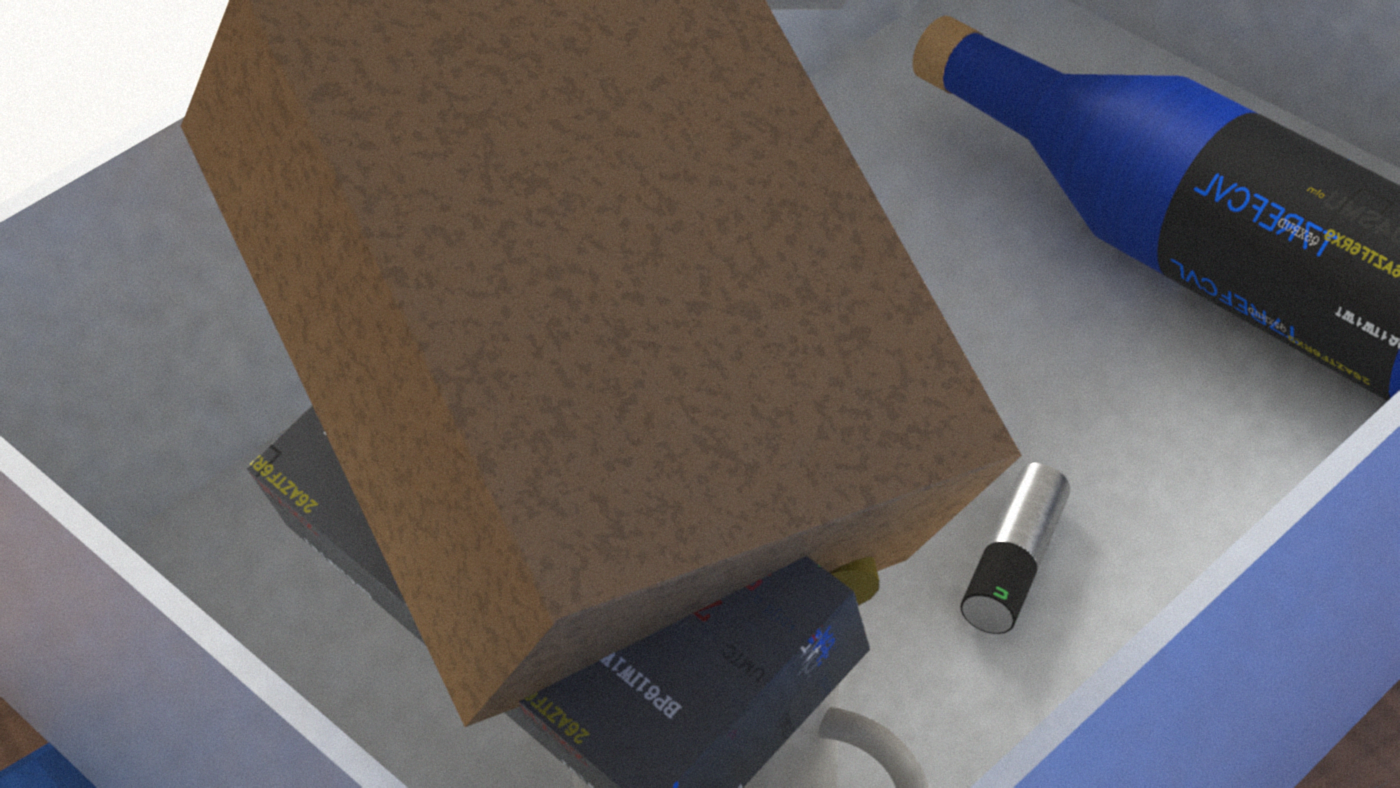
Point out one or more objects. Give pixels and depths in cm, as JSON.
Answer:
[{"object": "box", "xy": [584, 311], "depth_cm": 68.6}]

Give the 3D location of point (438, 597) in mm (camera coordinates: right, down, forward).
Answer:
(-74, 57, 690)

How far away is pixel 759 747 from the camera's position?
27.87 inches

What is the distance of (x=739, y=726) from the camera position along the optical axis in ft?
2.260

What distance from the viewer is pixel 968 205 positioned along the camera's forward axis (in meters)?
1.065

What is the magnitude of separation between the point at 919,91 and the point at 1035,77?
3.61 inches

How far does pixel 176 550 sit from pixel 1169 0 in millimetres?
514

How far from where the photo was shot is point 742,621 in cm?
70.1

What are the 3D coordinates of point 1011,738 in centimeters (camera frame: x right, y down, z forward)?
(11.0, 12.1, 86.2)

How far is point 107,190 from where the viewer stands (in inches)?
33.33

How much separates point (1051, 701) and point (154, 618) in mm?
332

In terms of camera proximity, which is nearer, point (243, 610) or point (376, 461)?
point (376, 461)

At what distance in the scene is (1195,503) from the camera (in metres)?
0.938

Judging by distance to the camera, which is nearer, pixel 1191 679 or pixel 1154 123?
pixel 1191 679

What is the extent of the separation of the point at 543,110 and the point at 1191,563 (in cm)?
33.9

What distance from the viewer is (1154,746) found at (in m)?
0.714

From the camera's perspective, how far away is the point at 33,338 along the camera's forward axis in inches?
33.68

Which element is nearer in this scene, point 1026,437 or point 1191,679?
point 1191,679
